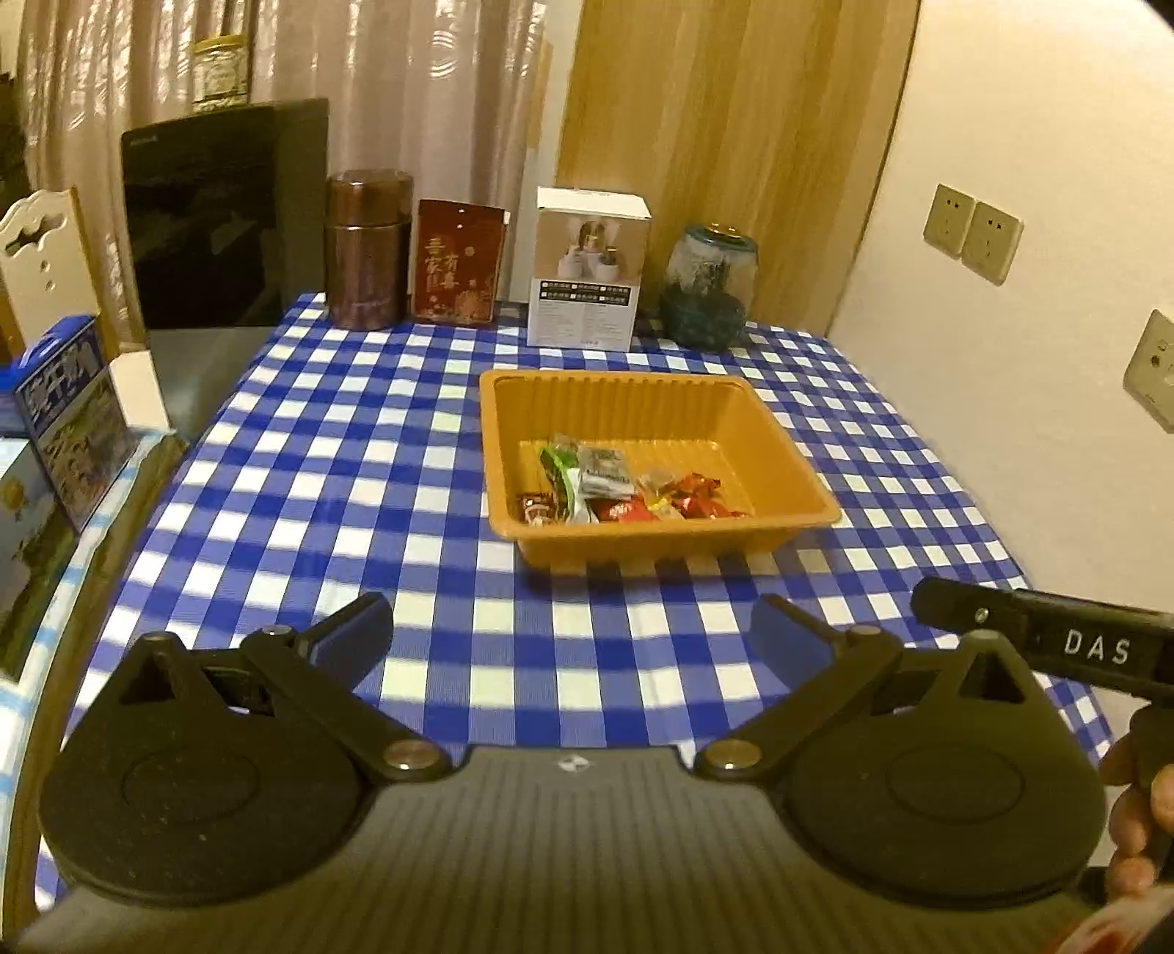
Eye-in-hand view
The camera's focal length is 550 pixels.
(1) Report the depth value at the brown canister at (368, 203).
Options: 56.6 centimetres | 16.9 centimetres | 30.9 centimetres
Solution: 56.6 centimetres
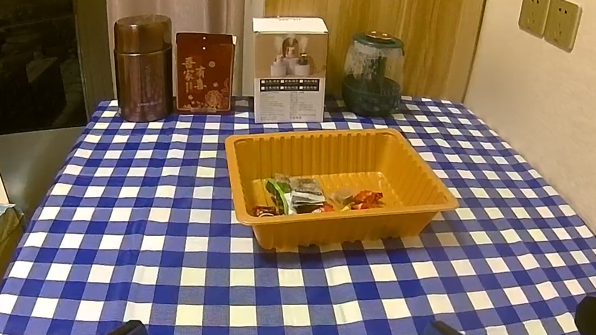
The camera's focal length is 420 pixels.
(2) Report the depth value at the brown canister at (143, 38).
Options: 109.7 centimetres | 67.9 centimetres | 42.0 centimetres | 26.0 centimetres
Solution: 67.9 centimetres
